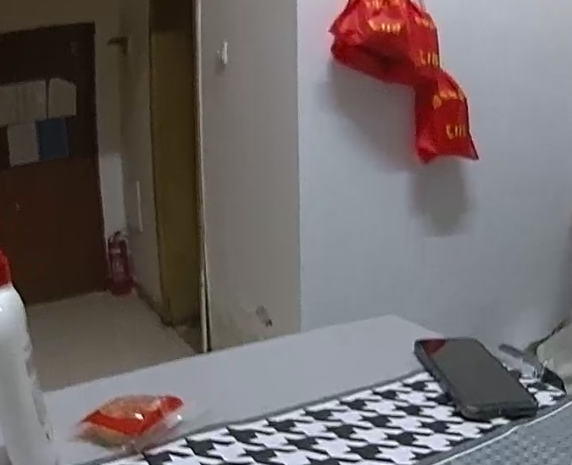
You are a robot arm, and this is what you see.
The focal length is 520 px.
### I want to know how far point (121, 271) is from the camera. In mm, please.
Close to 3626 millimeters.

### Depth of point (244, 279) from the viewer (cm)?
Somewhere near 185.5 centimeters.

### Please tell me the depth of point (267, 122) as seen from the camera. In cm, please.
158.1 centimeters, roughly.

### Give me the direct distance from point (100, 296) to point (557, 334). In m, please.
Around 3.020 meters.

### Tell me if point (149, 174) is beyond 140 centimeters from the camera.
Yes

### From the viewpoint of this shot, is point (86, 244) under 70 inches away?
No

